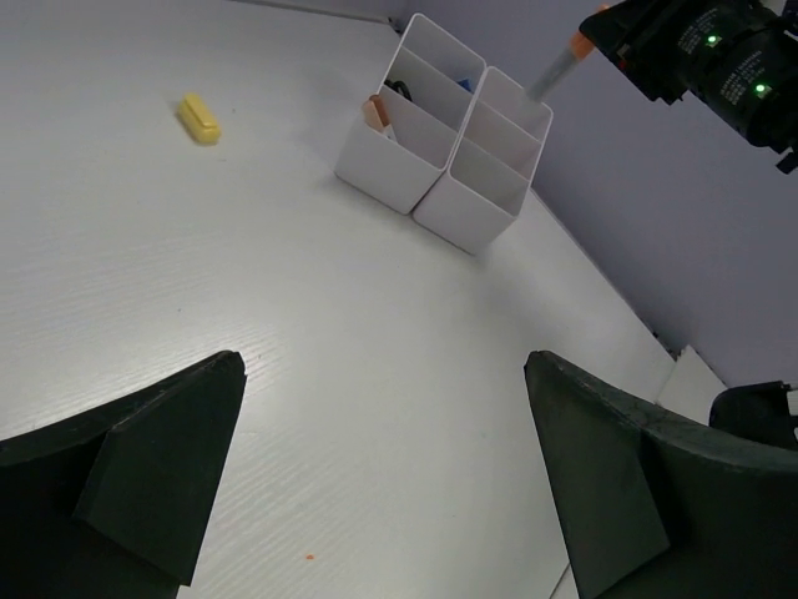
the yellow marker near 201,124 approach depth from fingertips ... 31 cm
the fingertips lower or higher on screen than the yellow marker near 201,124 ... lower
